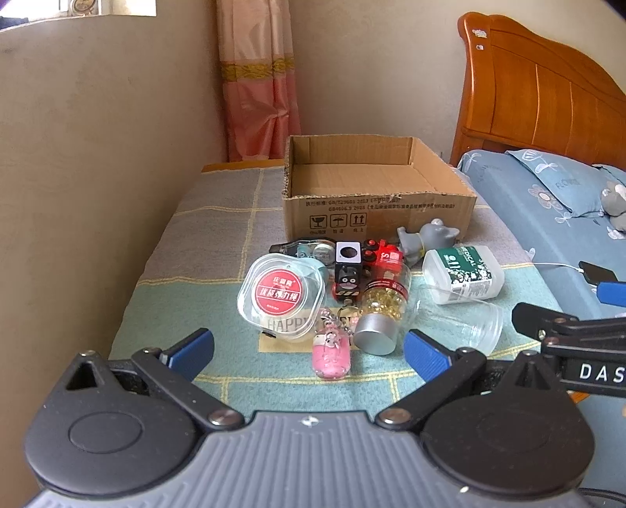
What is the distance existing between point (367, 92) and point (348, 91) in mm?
78

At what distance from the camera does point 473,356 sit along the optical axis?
0.085 meters

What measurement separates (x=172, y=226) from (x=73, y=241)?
0.534ft

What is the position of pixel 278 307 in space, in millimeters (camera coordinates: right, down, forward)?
(-27, 39, 249)

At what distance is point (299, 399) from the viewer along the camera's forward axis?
227 mm

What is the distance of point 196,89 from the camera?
23.58 inches

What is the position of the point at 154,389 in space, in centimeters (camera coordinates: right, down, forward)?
(-4.7, 3.9, 7.4)

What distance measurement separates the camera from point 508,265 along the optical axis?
1.126 feet

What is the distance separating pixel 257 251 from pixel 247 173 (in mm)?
227

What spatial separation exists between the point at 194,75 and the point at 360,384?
73.4 centimetres

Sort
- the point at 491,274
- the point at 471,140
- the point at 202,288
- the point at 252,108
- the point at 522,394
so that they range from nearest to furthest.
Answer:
the point at 522,394 < the point at 491,274 < the point at 202,288 < the point at 252,108 < the point at 471,140

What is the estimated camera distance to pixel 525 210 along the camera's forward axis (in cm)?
66.2

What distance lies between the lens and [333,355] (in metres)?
0.236

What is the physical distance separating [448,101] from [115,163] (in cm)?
123.1

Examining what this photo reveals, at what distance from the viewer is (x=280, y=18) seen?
1.927 feet

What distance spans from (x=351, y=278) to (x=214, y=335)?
5.76 inches

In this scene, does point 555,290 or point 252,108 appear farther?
point 252,108

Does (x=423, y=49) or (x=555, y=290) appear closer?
(x=555, y=290)

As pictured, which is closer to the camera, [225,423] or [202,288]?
[225,423]

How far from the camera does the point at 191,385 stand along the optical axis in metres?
0.072

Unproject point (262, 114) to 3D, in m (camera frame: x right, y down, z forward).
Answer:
(-0.145, -0.448, 0.801)

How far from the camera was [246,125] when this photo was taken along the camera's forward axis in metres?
0.832

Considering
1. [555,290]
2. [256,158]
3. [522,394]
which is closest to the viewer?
[522,394]
